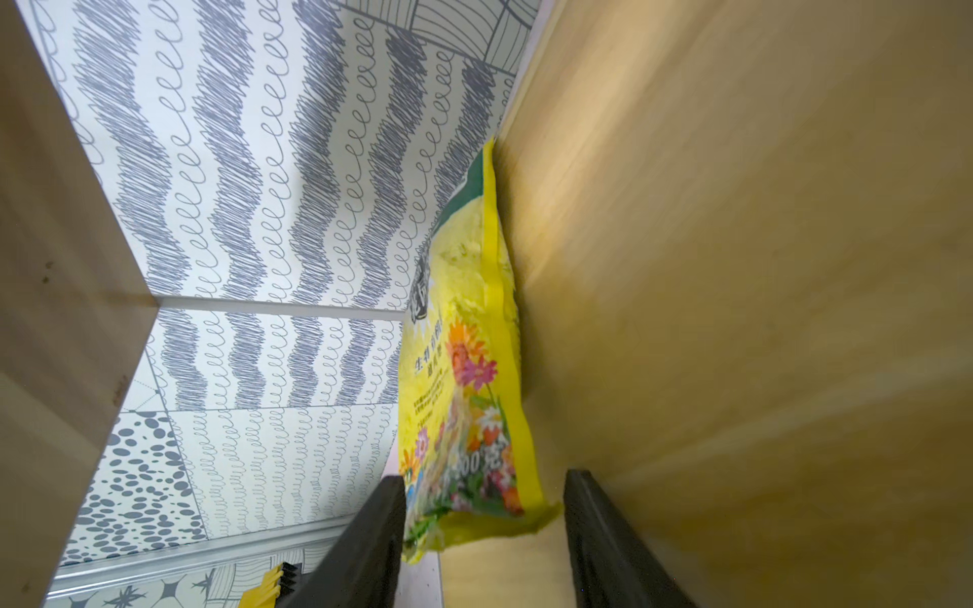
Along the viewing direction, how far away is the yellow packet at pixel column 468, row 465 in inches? 3.4 inches
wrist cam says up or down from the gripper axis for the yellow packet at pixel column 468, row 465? up
